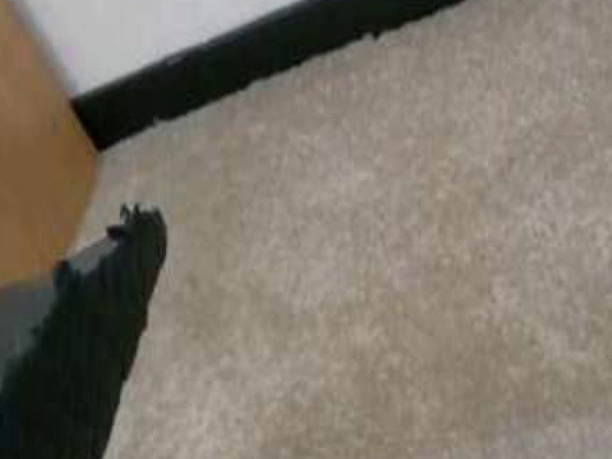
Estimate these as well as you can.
Q1. What's the distance to the surface at <279, 84> from the camera position? [centimeters]
A1. Maybe 68.6 cm.

Q2. farther from camera: the surface at <372, 228> than the surface at <481, 268>?
A2. yes

Q3. Compute the norm of the vector from the surface at <372, 228> to the surface at <180, 92>. [centimeters]
A3. Estimated: 29.2 cm.

Q4. Let me know the depth of the surface at <180, 92>. [centimeters]
A4. It's about 72.1 cm away.

Q5. I'm wondering how far the surface at <410, 173> is from the surface at <570, 13>. [centimeters]
A5. My estimate is 18.0 cm.

Q6. What's the length of the vector from the surface at <279, 84> to the surface at <481, 268>? [centimeters]
A6. Just about 30.7 cm.

Q7. What distance separates the surface at <239, 268> from the camera? [centimeters]
A7. It's 55.6 cm away.

Q8. Find the distance between the surface at <570, 13> and the camera. [centimeters]
A8. The camera is 55.7 cm from the surface at <570, 13>.

